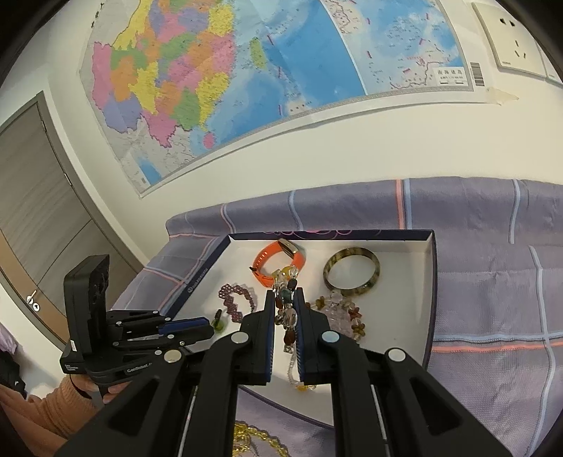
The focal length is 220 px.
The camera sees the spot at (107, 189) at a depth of 85.1 cm.
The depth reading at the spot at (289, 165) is 31.6 cm.
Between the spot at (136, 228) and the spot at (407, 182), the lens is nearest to the spot at (407, 182).
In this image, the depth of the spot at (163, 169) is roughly 47.7 cm.
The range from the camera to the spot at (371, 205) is 26.4 cm.
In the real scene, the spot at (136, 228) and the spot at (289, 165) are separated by 104.5 cm, point to point.
